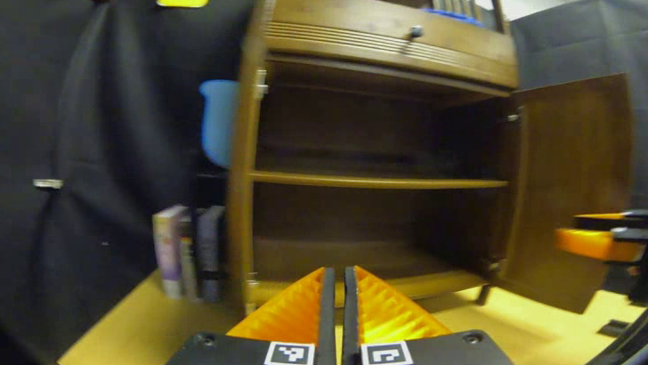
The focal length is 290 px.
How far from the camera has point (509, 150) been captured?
54.6 centimetres

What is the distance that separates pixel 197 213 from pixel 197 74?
20.87 inches

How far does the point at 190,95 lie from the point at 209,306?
2.324 ft

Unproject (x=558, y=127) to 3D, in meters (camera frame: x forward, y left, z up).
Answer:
(0.405, -0.454, 0.095)

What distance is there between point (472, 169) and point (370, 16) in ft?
1.69

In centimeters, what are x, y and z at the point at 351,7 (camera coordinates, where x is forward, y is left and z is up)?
(44.2, -5.0, 37.3)

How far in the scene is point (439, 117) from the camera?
84.1cm

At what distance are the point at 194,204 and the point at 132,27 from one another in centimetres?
76.0

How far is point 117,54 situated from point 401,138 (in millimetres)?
1052

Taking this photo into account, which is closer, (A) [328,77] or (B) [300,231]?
(A) [328,77]

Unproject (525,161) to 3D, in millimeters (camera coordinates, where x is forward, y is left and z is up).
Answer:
(500, -431, 31)

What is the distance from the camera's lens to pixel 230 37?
807 mm

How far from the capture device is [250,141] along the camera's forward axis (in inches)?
16.96

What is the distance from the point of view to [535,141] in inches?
18.45

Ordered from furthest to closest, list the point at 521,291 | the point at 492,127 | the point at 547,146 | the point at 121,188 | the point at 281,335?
the point at 121,188 → the point at 492,127 → the point at 521,291 → the point at 547,146 → the point at 281,335

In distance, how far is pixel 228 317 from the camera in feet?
1.86

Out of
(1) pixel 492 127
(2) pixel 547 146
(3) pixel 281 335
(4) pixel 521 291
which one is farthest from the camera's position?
(1) pixel 492 127

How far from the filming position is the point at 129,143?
78.2cm

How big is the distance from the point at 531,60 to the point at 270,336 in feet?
5.44

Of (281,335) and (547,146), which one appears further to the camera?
(547,146)

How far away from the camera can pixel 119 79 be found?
2.406ft

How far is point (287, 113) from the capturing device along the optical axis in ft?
2.65
